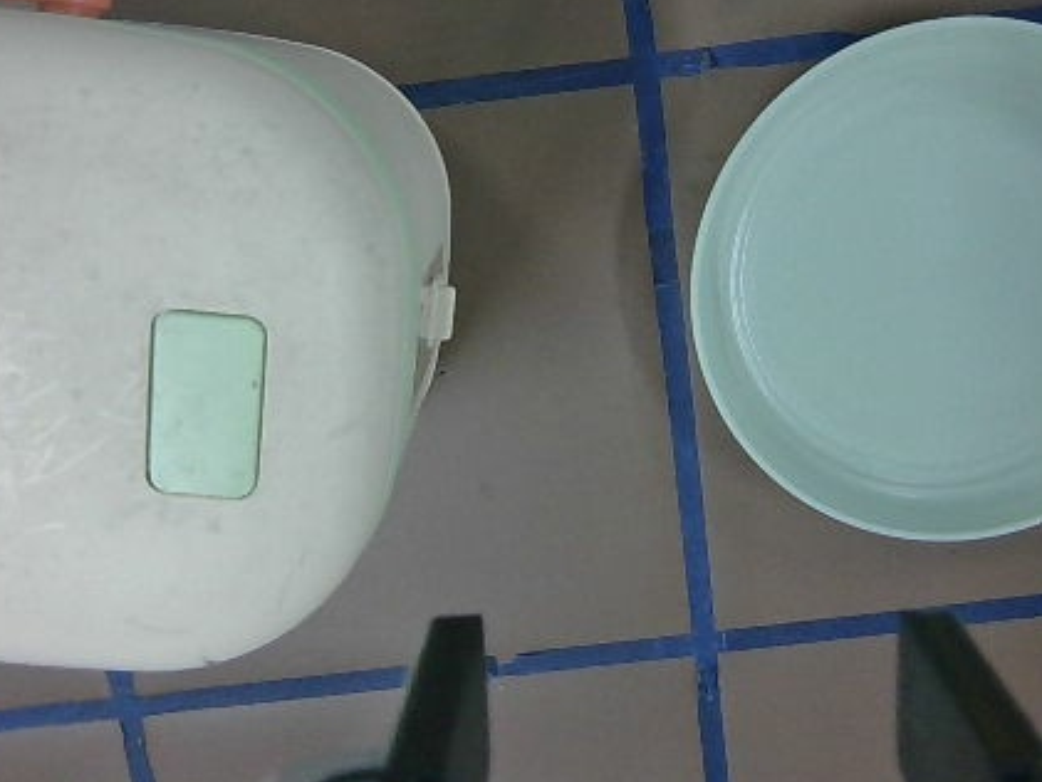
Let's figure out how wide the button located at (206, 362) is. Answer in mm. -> 25 mm
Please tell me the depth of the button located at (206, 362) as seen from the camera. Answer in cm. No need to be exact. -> Estimated at 27 cm.
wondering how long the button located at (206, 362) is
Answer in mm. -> I'd guess 44 mm.
